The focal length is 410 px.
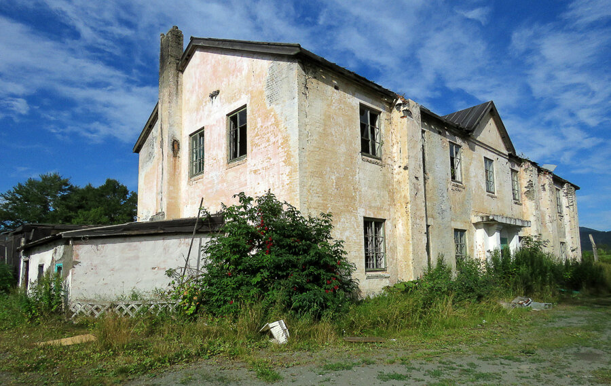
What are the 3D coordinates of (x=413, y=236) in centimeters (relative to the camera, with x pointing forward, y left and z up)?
(1203, -315, -126)

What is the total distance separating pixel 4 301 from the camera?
11609mm

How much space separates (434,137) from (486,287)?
5.43 metres

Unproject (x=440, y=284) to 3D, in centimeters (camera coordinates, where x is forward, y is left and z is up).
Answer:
(1097, -359, -243)

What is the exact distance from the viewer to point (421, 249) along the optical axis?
40.3 ft

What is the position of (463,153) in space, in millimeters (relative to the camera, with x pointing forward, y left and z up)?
(16078, -6127, 1528)

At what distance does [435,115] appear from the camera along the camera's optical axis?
14258 mm

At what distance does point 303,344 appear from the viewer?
7238 millimetres

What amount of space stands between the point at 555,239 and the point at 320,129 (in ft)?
60.0

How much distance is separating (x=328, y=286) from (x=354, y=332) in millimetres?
1027

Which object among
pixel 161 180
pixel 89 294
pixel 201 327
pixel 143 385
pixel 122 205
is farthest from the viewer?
pixel 122 205

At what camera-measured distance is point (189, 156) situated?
1404cm

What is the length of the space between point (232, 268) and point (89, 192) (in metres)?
43.6

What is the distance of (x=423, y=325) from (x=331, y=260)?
2423 mm

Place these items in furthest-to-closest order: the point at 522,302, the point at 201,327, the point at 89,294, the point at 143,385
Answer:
the point at 522,302 → the point at 89,294 → the point at 201,327 → the point at 143,385

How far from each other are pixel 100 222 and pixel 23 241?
2622cm

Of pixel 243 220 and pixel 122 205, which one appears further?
pixel 122 205

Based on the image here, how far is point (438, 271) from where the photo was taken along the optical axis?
12.3 m

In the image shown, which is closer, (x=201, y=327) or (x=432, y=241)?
(x=201, y=327)

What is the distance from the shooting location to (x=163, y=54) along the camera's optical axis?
1557 centimetres

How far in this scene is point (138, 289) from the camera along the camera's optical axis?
9781mm

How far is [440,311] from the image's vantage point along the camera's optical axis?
937 cm
